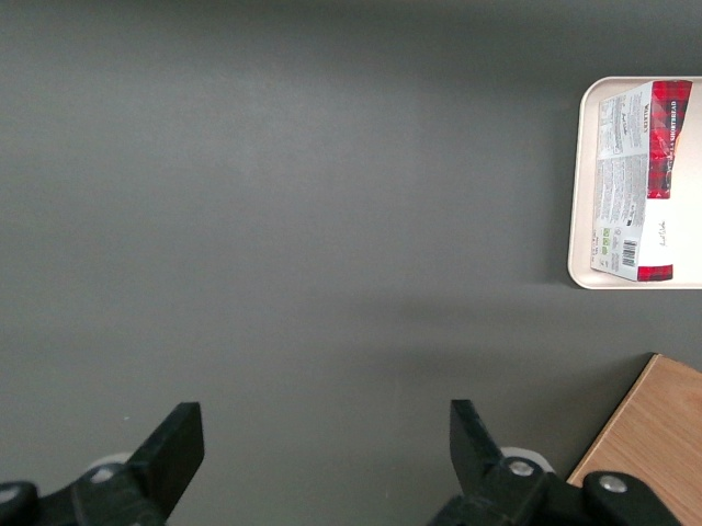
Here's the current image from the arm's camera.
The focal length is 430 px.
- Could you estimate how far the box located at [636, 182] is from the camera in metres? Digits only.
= 0.462
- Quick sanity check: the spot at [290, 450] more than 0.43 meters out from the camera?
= yep
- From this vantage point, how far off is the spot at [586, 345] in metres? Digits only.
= 0.581
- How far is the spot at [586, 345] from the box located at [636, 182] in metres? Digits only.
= 0.234
